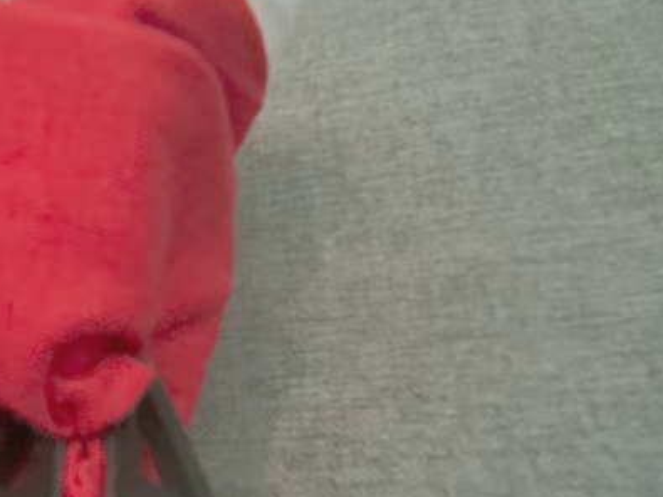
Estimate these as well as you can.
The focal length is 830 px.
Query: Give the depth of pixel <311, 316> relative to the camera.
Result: The camera is 5.5in from pixel <311, 316>.
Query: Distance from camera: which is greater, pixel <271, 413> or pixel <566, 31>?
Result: Pixel <566, 31> is deeper.
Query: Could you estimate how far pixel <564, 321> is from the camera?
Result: The depth is 5.5in.
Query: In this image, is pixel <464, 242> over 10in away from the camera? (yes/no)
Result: No
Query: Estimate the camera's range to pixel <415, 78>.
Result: About 6.9in.
